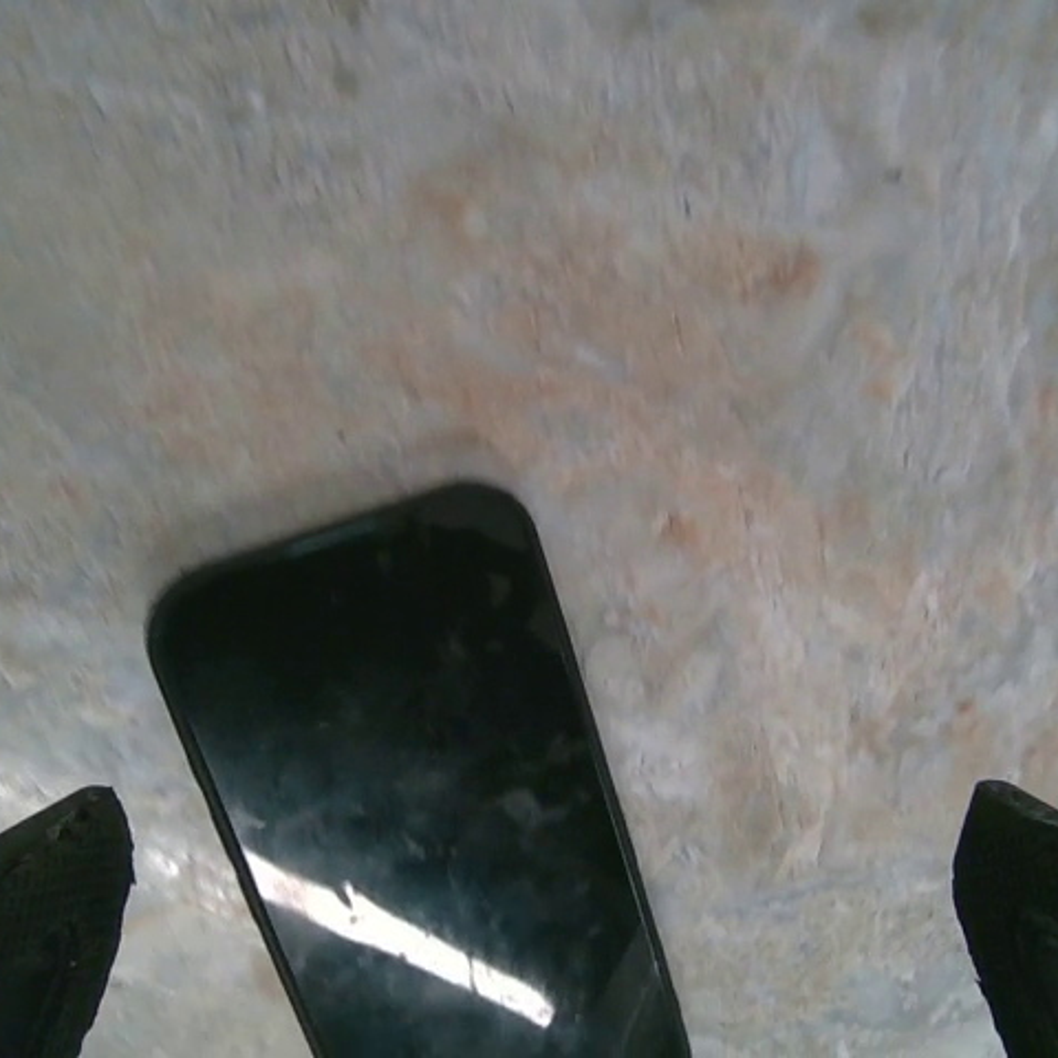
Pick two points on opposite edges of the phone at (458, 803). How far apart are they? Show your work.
Physical span ≈ 7.4 cm
Opposite edges: (238, 872), (602, 759)
Span in the image = √((602 - 238)² + (872 - 759)²) = 381 px
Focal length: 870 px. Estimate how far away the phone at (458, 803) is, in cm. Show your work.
Depth = focal length × physical span / span in the image = 870 × 7.4 / 381 = 16.9 cm
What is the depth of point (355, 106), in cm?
16.0
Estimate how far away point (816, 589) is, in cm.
19.9
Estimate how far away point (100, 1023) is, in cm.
16.5
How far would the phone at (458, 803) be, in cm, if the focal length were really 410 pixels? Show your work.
Depth = focal length × physical span / span in the image = 410 × 7.4 / 381 = 8.0 cm
